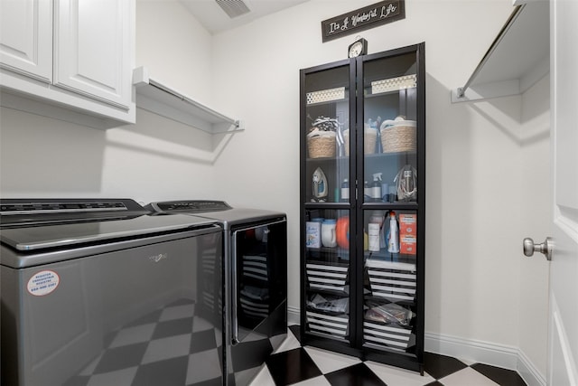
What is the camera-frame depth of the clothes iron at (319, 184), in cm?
181.7
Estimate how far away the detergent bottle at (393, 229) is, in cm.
157.9
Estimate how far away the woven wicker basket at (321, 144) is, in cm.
175.6
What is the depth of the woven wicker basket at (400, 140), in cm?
153.8
